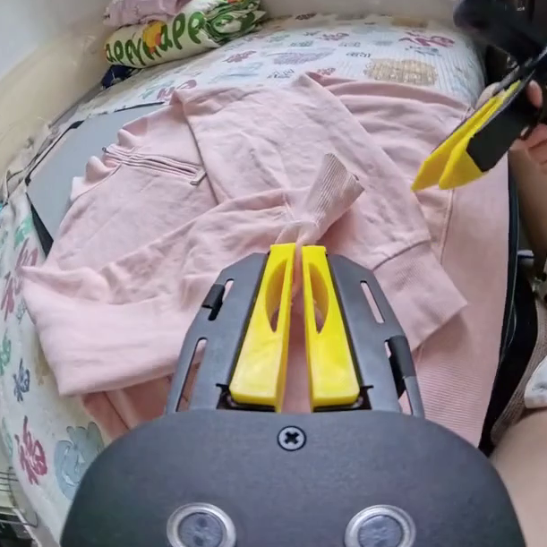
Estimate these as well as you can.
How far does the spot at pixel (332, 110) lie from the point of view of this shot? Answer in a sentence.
The spot at pixel (332, 110) sits 395 millimetres from the camera.

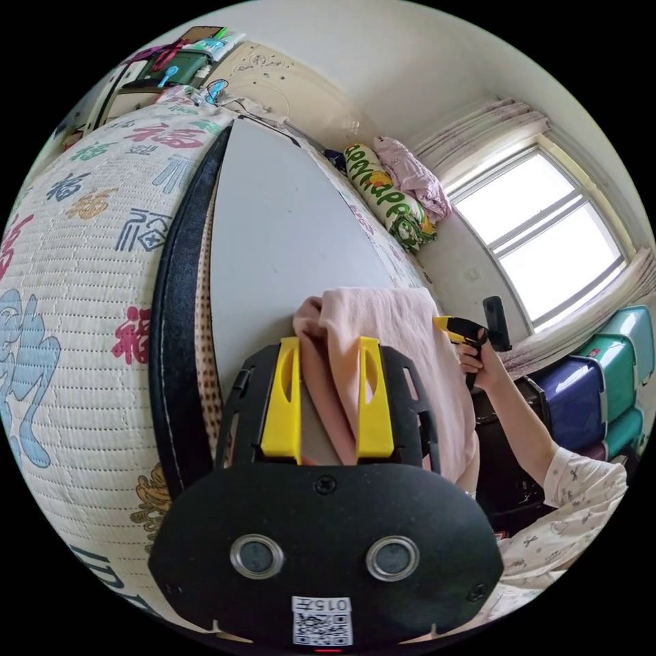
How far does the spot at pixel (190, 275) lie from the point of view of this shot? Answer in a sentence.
The spot at pixel (190, 275) sits 176 millimetres from the camera.

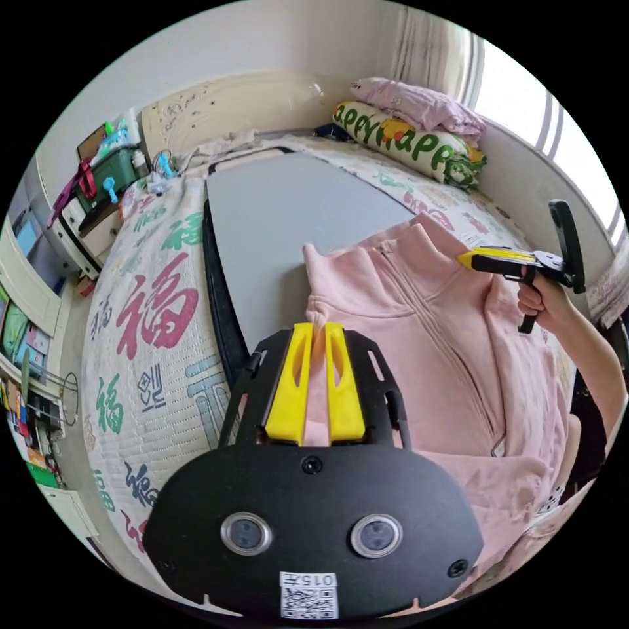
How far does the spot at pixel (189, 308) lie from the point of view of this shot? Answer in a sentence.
The spot at pixel (189, 308) sits 316 millimetres from the camera.

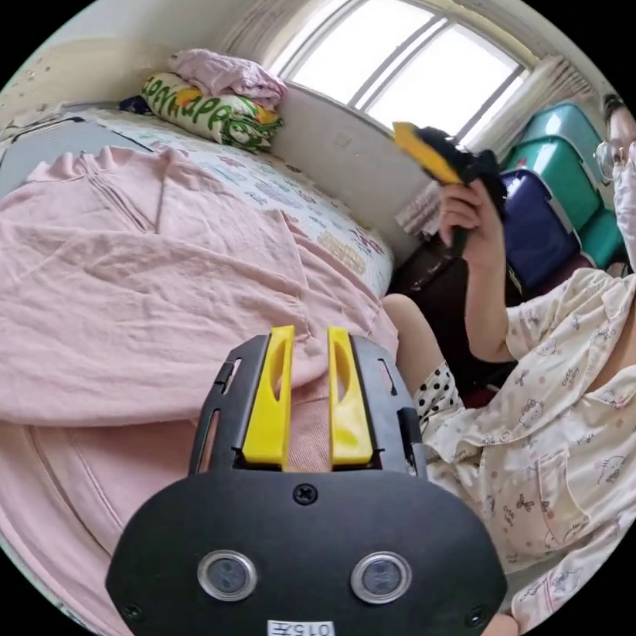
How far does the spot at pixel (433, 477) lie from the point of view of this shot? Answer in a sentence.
The spot at pixel (433, 477) sits 357 millimetres from the camera.

